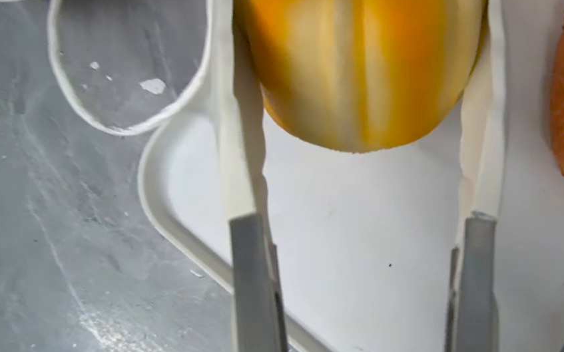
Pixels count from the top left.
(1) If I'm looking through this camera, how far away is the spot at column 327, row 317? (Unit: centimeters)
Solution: About 21.8 centimetres
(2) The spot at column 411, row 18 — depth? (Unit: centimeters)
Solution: About 9.7 centimetres
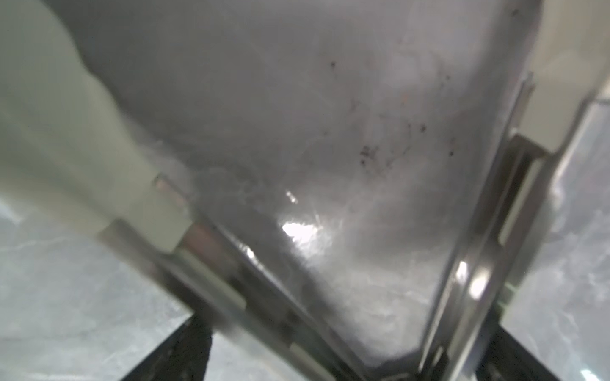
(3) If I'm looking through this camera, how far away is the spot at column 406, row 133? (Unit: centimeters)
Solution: About 7.2 centimetres
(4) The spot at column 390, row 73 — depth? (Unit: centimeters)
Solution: About 6.5 centimetres
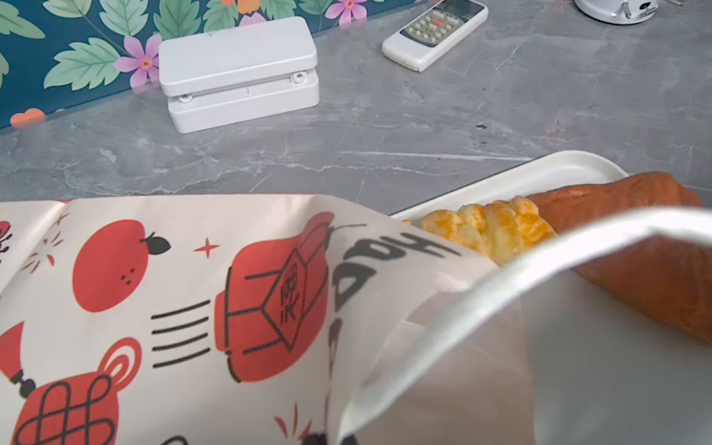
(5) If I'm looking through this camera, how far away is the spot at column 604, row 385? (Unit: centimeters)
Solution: About 28.3 centimetres
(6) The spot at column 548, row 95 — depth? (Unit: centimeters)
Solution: About 45.0 centimetres
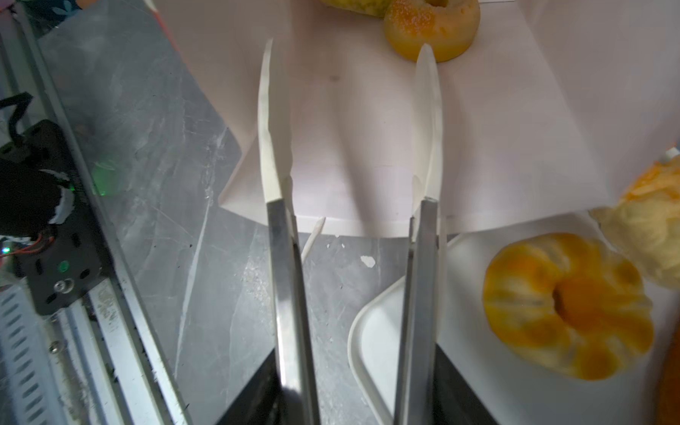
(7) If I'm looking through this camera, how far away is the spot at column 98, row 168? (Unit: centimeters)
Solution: About 29.7 centimetres
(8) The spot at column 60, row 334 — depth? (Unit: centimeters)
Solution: About 25.2 centimetres
